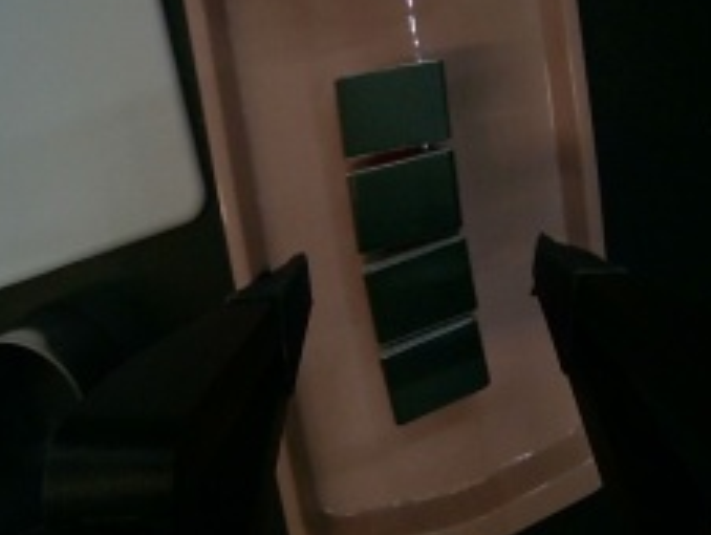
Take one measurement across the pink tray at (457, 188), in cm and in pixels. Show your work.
Actual size ≈ 15.7 cm
Endpoints: (224, 230), (596, 164)
Apparent size = sqrt((596 - 224)^2 + (230 - 164)^2) = 378 px
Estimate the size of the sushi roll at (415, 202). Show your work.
Actual size ≈ 3.8 cm
Endpoints: (353, 215), (458, 194)
Apparent size = sqrt((458 - 353)^2 + (215 - 194)^2) = 107 px
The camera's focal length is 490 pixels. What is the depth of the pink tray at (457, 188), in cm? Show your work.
Depth = focal length * actual size / apparent size = 490 * 15.7 / 378 = 20.4 cm
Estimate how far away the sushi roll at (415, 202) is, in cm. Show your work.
Depth = focal length * actual size / apparent size = 490 * 3.8 / 107 = 17.4 cm
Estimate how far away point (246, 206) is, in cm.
19.8
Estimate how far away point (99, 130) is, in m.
0.191
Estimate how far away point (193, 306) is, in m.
0.203
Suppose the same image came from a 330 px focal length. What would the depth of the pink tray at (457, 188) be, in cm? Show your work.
Depth = focal length * actual size / apparent size = 330 * 15.7 / 378 = 13.7 cm
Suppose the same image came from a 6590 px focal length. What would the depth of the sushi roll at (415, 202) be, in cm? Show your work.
Depth = focal length * actual size / apparent size = 6590 * 3.8 / 107 = 234.0 cm
